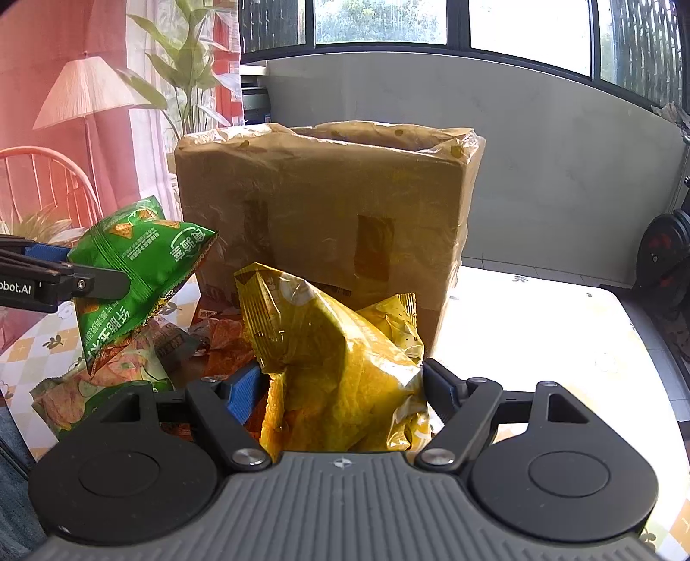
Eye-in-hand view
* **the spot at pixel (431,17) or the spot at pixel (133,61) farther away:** The spot at pixel (431,17)
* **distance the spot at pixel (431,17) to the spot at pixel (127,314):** 168.3cm
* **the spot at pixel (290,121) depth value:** 141.7cm
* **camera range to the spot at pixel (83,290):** 13.3cm
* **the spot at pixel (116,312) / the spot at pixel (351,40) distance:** 164.3cm
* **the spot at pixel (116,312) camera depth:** 16.2cm
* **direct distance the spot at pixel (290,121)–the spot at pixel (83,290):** 152.3cm
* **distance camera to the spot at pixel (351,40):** 124.6cm
